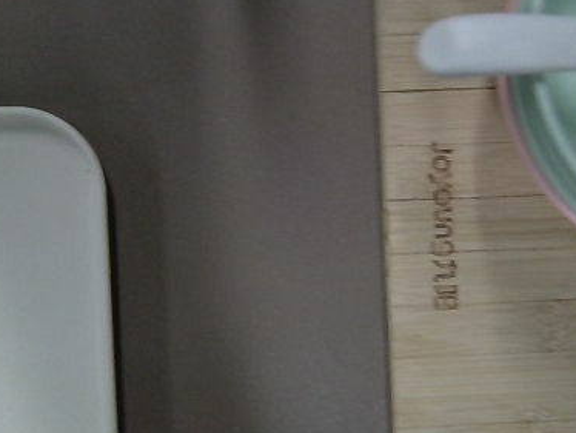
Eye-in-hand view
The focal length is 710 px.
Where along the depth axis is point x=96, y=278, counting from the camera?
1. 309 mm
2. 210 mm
1.
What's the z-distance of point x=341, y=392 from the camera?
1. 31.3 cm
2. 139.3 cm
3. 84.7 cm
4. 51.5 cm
1.
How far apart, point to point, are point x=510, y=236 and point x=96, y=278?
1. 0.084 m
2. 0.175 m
2.
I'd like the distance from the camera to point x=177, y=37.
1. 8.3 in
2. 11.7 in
2.
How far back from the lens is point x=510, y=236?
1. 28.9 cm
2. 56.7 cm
1.
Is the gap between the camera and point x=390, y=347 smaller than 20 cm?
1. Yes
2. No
2.
